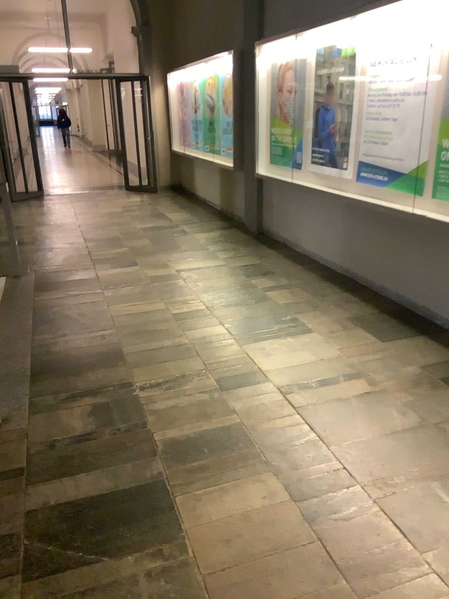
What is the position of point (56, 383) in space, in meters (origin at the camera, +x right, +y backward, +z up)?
(-0.99, -2.95, -0.54)

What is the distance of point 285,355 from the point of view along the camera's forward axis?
3.22 m

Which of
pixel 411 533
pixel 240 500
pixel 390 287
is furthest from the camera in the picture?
pixel 390 287

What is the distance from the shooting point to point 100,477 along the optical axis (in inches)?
85.4

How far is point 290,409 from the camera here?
2646 millimetres

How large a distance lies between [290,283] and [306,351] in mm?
1386

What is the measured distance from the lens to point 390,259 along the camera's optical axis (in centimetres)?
406

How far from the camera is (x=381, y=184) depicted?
397cm

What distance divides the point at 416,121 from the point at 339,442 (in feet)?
7.72

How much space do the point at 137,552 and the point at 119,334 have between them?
195 centimetres

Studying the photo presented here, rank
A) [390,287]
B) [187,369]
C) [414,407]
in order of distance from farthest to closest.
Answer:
[390,287], [187,369], [414,407]

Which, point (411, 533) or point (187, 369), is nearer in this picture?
point (411, 533)

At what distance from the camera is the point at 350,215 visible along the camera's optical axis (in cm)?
451

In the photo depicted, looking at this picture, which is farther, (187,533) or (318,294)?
(318,294)

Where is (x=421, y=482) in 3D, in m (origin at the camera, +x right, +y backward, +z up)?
(0.83, -2.10, -0.80)

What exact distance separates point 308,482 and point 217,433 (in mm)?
536

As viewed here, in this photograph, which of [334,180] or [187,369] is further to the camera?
[334,180]

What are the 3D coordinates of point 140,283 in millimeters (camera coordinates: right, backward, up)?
(-776, -4633, 91)

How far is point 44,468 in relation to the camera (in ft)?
7.33

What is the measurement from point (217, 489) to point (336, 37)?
3.78 m

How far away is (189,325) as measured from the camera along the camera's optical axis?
371 centimetres

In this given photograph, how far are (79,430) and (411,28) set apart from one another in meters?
3.39

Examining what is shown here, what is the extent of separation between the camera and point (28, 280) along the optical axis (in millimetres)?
4770
